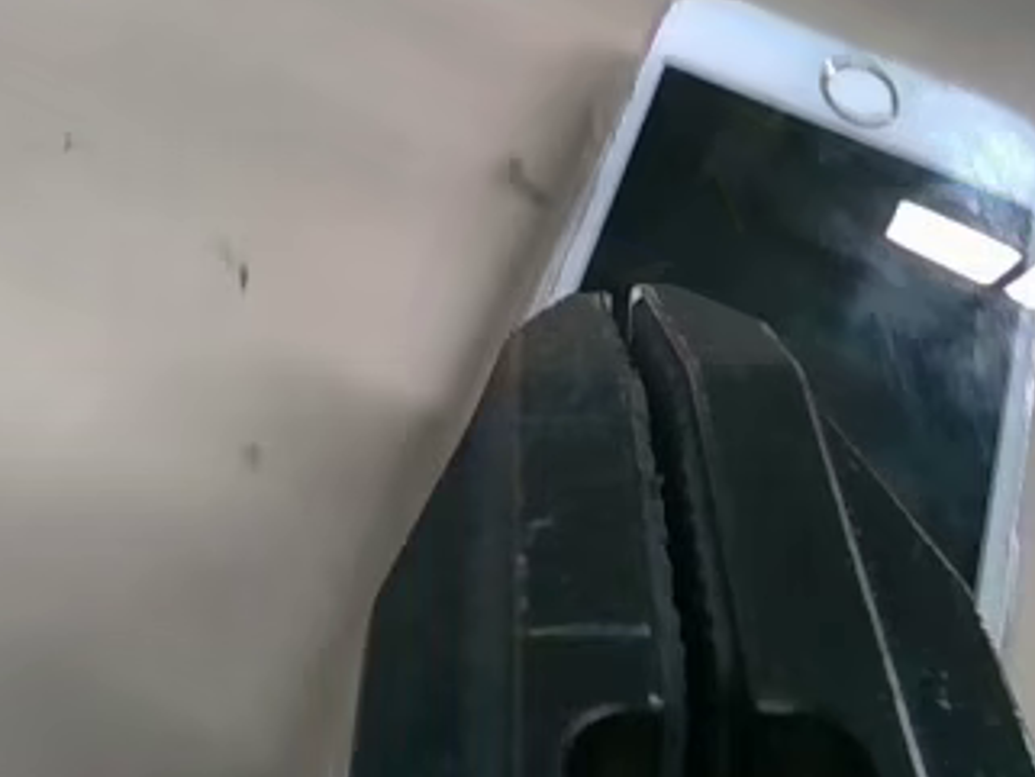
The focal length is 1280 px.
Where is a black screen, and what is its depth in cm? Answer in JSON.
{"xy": [830, 204], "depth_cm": 14.7}
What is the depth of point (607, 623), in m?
0.06
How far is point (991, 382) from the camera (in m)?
0.14
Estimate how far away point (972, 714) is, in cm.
5.9
